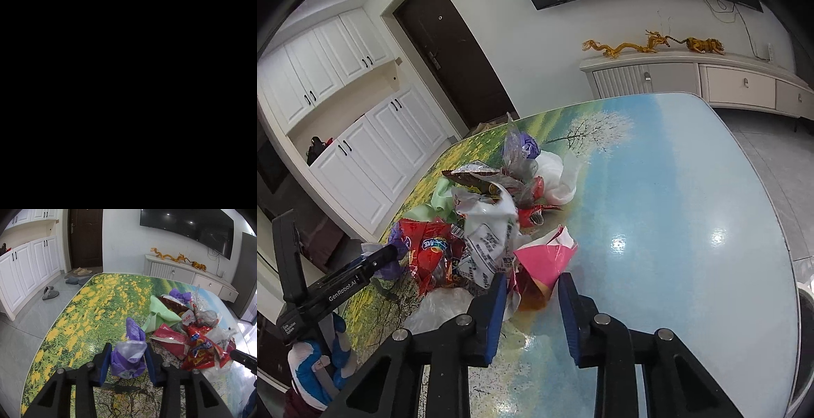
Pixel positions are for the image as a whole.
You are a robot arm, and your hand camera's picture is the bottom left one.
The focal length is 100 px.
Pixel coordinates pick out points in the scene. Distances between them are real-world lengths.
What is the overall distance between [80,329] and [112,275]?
10.66 inches

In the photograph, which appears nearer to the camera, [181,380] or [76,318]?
[181,380]

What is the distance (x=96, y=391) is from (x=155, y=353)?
9.8 cm

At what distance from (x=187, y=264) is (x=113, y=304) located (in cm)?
140.5

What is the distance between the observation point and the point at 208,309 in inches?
10.32

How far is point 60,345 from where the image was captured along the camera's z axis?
0.15m

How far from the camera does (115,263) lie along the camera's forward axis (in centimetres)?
134.5

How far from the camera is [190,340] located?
11.4cm

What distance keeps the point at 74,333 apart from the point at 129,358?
133 millimetres

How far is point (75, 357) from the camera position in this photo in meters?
0.14

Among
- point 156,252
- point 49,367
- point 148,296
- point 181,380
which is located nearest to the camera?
point 181,380

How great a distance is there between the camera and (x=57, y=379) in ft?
0.16

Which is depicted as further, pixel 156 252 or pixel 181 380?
pixel 156 252

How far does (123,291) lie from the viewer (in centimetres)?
29.3

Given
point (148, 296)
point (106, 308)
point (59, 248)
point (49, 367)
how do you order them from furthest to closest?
point (59, 248) → point (148, 296) → point (106, 308) → point (49, 367)

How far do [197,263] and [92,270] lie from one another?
5.710 ft

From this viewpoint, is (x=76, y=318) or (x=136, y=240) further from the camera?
(x=136, y=240)

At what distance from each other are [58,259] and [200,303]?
2447mm

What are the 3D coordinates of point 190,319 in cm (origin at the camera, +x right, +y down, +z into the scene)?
(12.6, 1.1, 17.9)

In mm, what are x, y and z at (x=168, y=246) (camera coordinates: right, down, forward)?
(544, -905, 1078)

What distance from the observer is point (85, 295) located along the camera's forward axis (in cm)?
27.2

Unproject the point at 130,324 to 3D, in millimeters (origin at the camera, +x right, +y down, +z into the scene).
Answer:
(3, 16, 145)

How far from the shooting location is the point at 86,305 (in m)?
0.24
